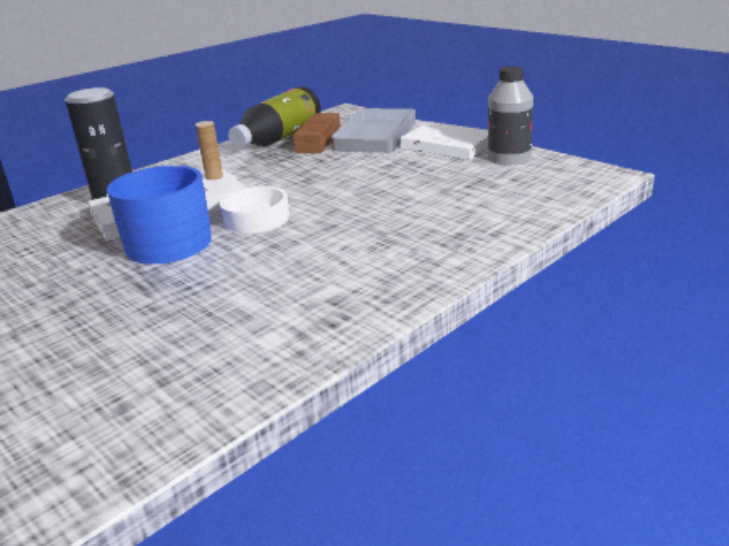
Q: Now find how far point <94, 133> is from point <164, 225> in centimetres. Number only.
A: 20
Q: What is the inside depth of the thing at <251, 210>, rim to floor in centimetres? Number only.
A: 2
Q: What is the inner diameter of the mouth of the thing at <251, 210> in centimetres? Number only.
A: 7
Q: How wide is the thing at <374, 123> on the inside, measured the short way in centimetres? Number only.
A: 9
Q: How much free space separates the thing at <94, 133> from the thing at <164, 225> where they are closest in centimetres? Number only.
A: 10
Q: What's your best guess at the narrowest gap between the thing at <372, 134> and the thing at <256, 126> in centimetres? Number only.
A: 5
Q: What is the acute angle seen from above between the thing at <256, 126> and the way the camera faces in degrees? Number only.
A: 32
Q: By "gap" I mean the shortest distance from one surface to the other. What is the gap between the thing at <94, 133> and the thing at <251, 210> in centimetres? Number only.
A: 14
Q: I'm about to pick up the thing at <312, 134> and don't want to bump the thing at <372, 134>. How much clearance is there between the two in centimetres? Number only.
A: 1
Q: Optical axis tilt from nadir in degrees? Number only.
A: 61
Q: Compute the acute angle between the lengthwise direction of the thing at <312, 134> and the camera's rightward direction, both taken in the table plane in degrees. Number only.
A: 76
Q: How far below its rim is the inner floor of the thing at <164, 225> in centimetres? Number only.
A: 7
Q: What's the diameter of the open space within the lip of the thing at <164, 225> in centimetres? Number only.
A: 8
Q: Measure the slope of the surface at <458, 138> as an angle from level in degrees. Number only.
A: 1
